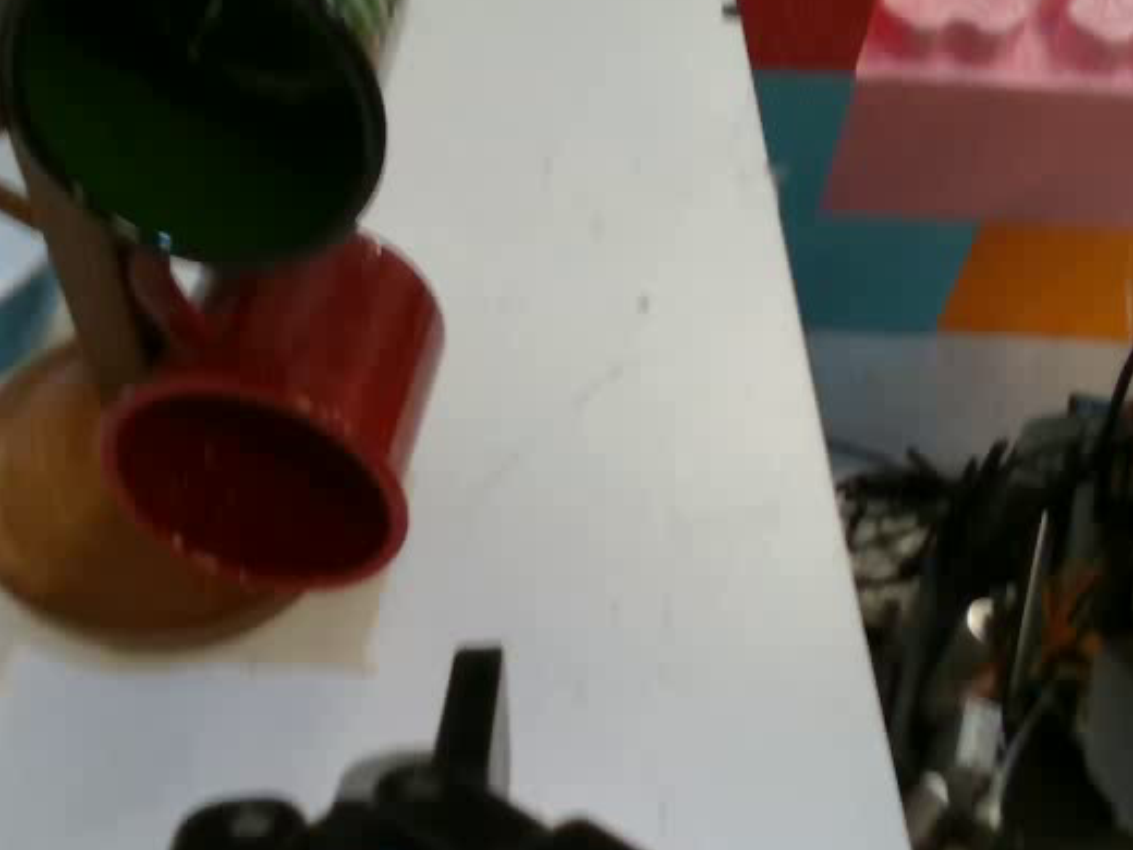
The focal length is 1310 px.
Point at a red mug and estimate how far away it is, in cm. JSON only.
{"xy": [260, 452], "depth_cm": 49.2}
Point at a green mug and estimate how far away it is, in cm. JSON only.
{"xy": [188, 73], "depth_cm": 36.6}
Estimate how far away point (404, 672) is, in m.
0.49
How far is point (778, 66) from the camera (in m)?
1.08
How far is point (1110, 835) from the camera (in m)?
0.87
